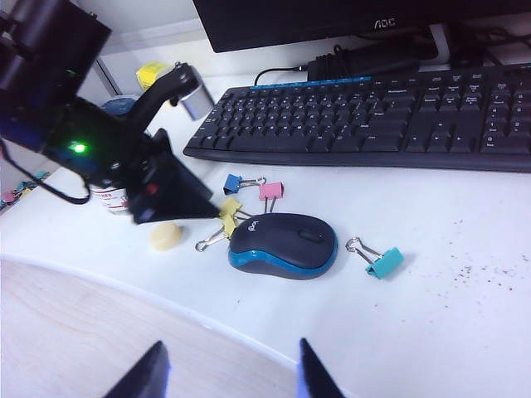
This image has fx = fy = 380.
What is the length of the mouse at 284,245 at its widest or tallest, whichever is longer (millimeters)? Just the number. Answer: 95
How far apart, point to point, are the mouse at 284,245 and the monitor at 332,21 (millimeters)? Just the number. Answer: 297
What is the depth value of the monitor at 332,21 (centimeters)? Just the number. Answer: 45.3
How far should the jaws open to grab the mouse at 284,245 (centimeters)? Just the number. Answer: 5.4
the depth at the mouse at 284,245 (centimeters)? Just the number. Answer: 30.5
